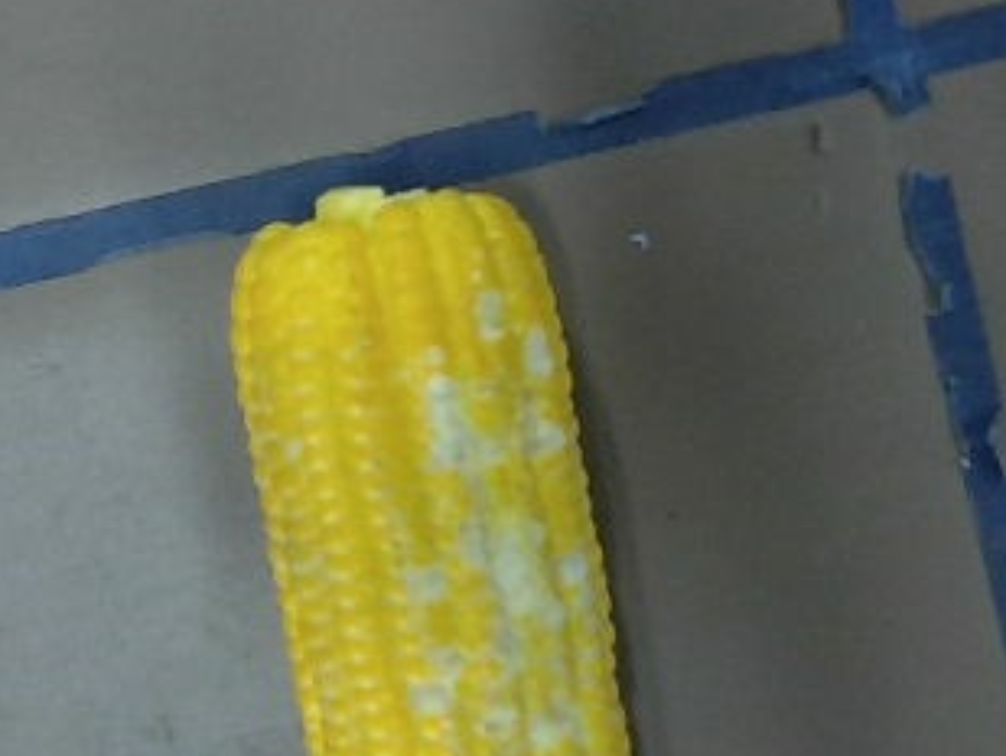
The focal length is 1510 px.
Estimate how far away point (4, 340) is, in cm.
26.3
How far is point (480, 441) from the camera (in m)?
0.22
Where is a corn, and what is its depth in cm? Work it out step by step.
Pixel: (460, 653)
Edges: (294, 667), (612, 613)
Span in the image = √((612 - 294)² + (667 - 613)²) = 323 px
Physical span ≈ 5.0 cm
Depth = focal length · physical span / span in the image = 1510 · 5.0 / 323 = 23.4 cm
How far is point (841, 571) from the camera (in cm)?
26.7
